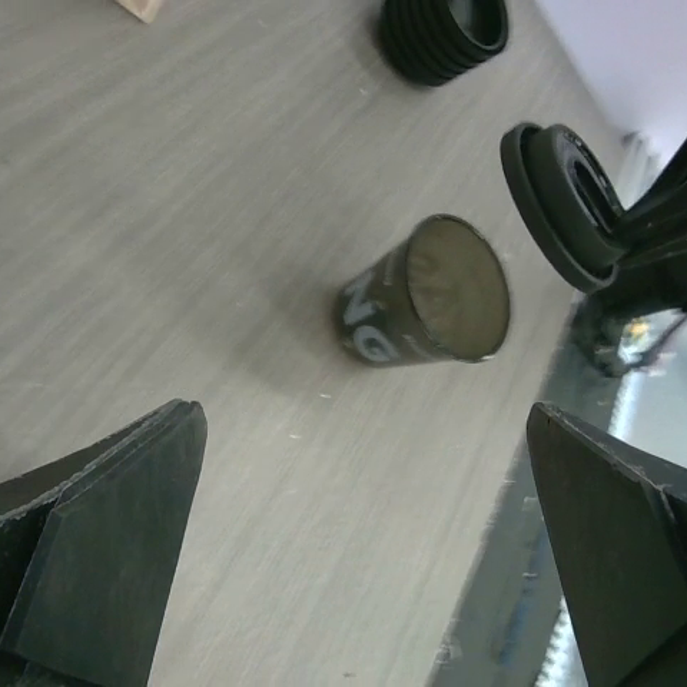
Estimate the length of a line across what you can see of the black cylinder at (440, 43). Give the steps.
Actual size ~ 10.2 cm
Edge pixels: (381, 43), (505, 43)
Size in pixels = 505 - 381 = 124 px
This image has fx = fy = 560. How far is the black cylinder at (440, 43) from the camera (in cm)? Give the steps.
Distance = focal length * actual size / size in pixels = 560 * 10.2 / 124 = 46.1 cm
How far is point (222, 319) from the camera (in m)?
0.33
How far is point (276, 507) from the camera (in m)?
0.32
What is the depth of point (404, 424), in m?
0.40
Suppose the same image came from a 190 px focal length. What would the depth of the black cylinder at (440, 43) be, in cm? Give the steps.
Distance = focal length * actual size / size in pixels = 190 * 10.2 / 124 = 15.6 cm
